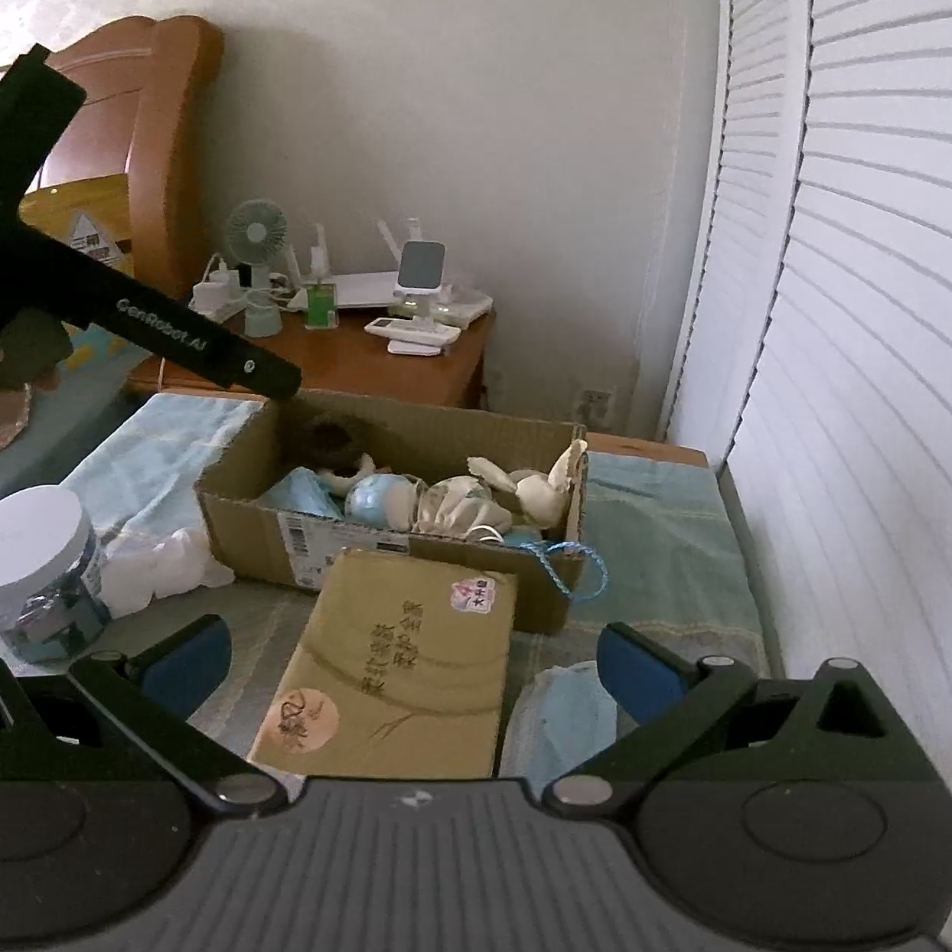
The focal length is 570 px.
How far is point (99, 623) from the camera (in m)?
0.31
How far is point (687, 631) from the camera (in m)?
0.31
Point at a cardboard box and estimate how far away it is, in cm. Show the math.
Position in the image: (390, 687)
Endpoints: (292, 656), (504, 686)
Apparent span = √((504 - 292)² + (686 - 656)²) = 214 px
Real span ≈ 9.3 cm
Distance = focal length · real span / apparent span = 570 · 9.3 / 214 = 24.8 cm
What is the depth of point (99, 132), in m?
0.78
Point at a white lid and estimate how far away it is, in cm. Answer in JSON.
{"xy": [24, 542], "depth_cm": 28.3}
